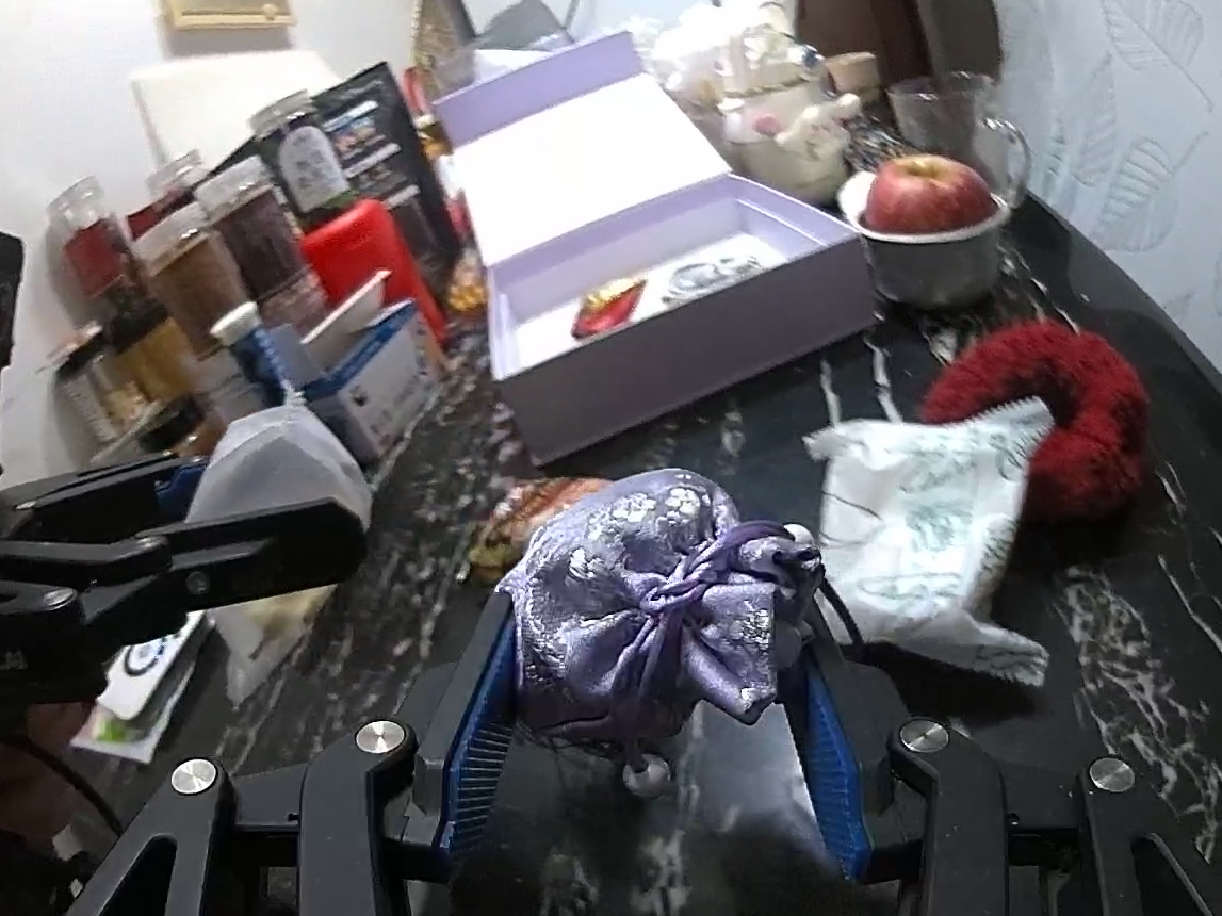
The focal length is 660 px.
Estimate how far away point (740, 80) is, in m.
0.487
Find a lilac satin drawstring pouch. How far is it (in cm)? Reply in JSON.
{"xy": [651, 604], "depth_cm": 9.8}
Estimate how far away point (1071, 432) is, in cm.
19.9
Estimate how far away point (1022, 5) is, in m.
0.747
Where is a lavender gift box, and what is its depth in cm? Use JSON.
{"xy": [598, 186], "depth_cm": 53.9}
